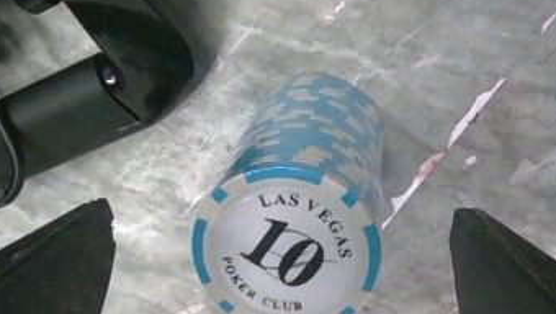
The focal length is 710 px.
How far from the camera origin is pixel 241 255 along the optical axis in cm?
15.1

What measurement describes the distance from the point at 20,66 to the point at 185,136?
0.054 meters

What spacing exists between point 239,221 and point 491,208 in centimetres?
9.5

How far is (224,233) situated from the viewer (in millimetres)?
150

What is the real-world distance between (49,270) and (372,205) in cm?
6.8

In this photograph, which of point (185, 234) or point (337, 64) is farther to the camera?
point (185, 234)

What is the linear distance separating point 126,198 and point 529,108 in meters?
0.125

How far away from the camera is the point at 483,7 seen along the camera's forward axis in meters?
0.190

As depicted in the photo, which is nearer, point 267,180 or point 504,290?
point 504,290

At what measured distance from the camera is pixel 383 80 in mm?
202

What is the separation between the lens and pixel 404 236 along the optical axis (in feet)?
0.717

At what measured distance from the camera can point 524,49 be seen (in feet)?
0.631

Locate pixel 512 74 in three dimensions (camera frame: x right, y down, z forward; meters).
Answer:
(0.066, -0.023, 0.195)

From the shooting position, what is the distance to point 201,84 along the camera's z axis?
21.0cm

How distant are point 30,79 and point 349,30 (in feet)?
0.320

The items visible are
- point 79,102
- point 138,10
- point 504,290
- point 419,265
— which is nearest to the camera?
point 504,290

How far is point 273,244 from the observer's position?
0.149m

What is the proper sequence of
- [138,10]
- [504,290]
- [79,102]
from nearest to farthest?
[504,290] → [138,10] → [79,102]

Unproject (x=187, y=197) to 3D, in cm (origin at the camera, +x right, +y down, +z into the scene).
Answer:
(-2.8, 1.2, 22.4)

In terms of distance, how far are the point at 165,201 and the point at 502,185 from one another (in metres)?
0.103

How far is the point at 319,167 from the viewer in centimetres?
14.4

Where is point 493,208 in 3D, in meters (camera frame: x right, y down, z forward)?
(0.065, 0.015, 0.211)
